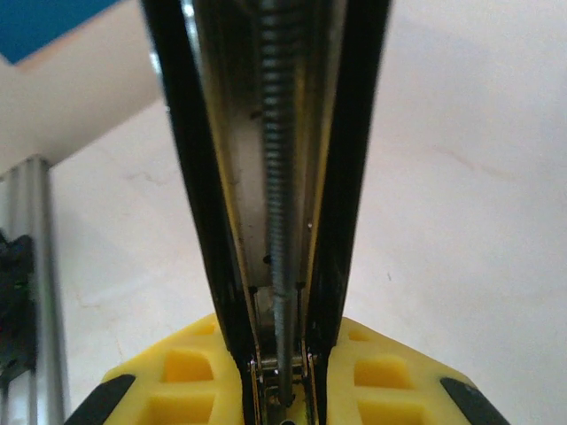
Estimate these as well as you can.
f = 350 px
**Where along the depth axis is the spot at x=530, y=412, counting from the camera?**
Approximately 20.1 cm.

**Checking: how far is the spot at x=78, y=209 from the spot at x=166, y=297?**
Roughly 23.0 cm.

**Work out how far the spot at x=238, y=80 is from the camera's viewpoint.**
Approximately 4.5 cm.

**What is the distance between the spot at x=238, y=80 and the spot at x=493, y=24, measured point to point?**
Estimated: 50.0 cm.

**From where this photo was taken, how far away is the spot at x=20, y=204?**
52.4 cm or so.

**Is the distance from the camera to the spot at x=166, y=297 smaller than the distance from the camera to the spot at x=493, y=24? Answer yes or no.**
Yes

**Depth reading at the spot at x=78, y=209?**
46.9 cm from the camera.

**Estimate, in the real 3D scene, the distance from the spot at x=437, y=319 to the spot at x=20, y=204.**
58.5 cm or so.

